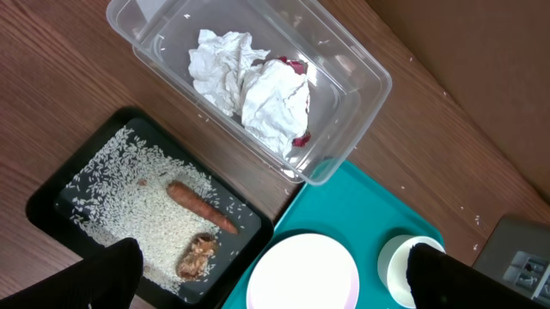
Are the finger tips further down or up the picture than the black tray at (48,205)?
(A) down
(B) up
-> A
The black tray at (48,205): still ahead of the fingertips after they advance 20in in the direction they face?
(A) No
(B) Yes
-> A
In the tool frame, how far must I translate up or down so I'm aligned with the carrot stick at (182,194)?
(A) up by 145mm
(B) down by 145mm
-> B
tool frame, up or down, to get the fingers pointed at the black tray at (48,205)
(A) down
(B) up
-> A
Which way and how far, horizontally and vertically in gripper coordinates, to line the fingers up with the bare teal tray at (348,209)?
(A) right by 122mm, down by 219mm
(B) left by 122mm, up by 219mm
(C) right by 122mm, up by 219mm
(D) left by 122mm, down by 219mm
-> A
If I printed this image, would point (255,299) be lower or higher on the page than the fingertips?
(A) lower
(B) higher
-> A
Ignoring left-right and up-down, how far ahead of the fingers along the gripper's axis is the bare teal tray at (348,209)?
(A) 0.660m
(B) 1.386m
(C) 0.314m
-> C
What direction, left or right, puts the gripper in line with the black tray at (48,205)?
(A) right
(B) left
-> B
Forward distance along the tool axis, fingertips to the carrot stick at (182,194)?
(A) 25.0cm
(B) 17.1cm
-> A
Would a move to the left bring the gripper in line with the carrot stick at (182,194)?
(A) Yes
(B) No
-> A
